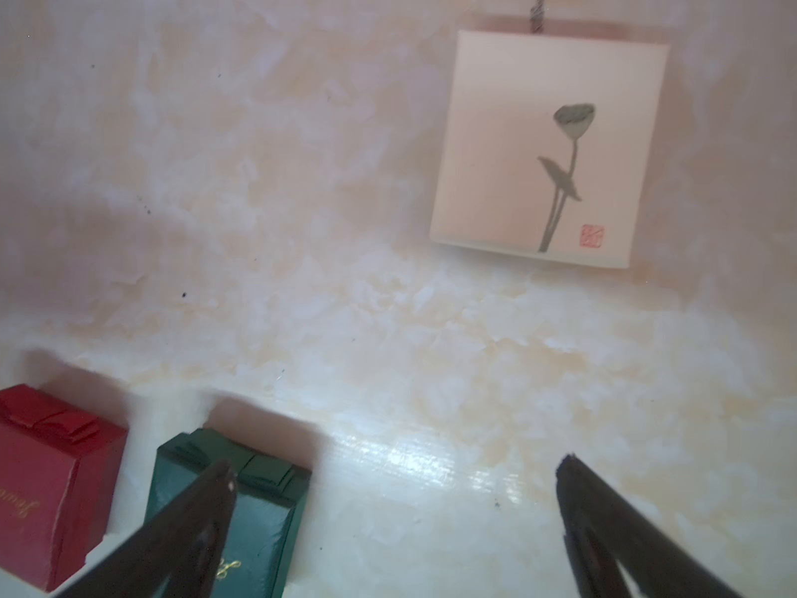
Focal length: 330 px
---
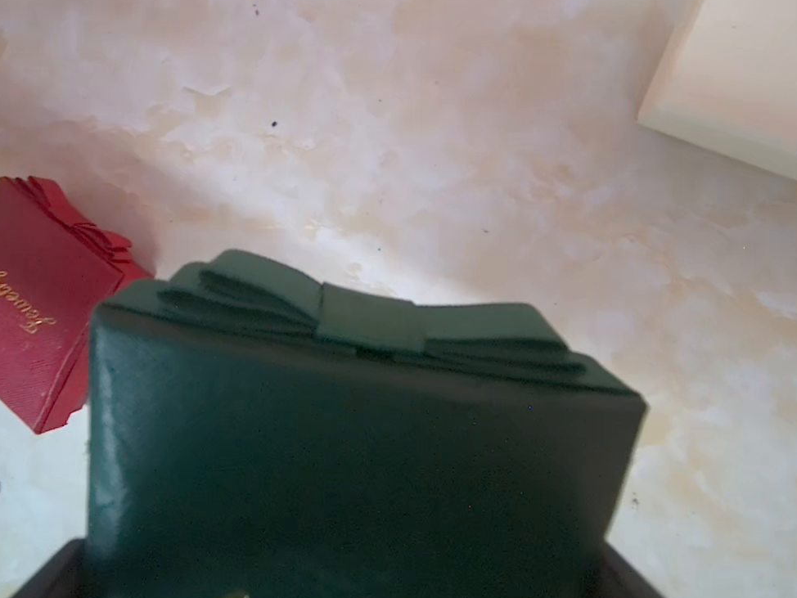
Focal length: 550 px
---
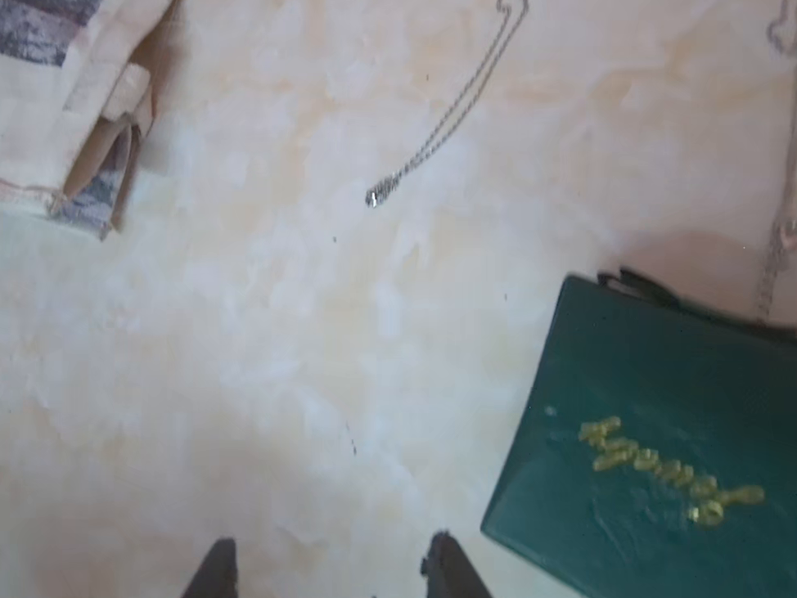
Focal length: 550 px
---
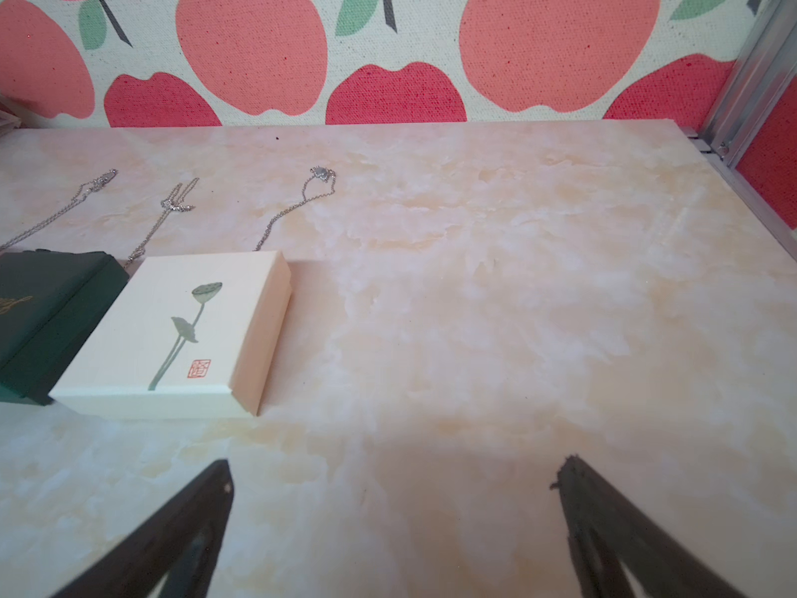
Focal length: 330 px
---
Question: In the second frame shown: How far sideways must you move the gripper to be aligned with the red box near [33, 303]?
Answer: 0.141 metres left

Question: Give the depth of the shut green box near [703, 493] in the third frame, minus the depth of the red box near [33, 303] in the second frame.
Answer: -0.109 metres

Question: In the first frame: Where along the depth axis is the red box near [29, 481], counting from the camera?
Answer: approx. 0.195 metres

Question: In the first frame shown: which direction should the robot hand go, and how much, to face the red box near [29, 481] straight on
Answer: 0.212 metres left and 0.092 metres down

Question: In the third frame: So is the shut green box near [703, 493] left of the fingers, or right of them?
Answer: right

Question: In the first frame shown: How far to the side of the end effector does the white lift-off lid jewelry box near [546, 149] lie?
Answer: 0.068 metres right

